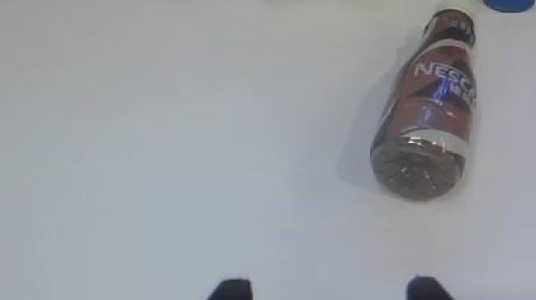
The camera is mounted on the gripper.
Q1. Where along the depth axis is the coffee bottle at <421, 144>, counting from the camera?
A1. 36.2 centimeters

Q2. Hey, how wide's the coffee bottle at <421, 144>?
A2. 5.2 centimeters

